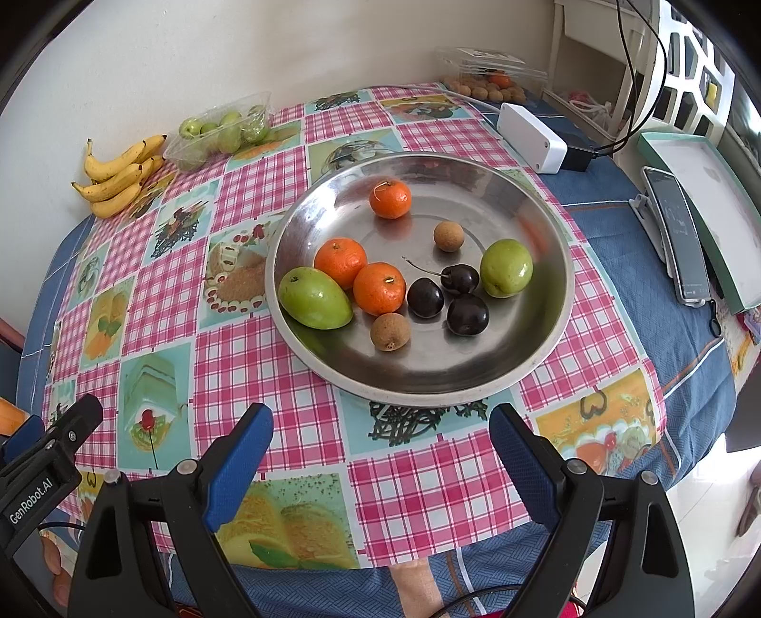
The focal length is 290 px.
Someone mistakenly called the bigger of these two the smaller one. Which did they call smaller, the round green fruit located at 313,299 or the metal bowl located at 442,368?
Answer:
the metal bowl
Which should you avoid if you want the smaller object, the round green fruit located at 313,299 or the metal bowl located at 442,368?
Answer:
the metal bowl
